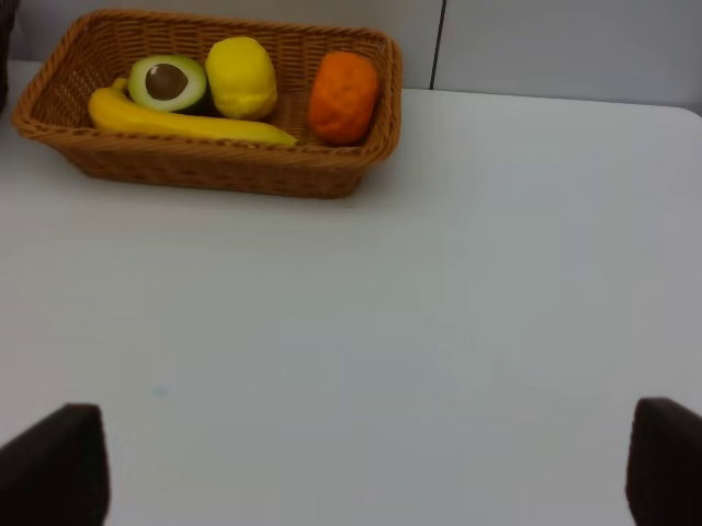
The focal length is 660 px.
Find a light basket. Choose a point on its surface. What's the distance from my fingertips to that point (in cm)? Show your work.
Where the fingertips would meet: at (376, 436), depth ≈ 12.0 cm
Light basket: at (221, 176), depth ≈ 53.4 cm
Forward = object depth - fingertip depth = 53.4 - 12.0 = 41.4 cm
Right of the fingertips ≈ -10.9 cm
Down from the fingertips ≈ -10.3 cm
Total distance = √(forward² + right² + down²) = √(41.4² + (-10.9)² + (-10.3)²) = 44.0 cm
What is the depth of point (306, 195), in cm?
55.4
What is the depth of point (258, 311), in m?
0.474
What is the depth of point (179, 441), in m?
0.404
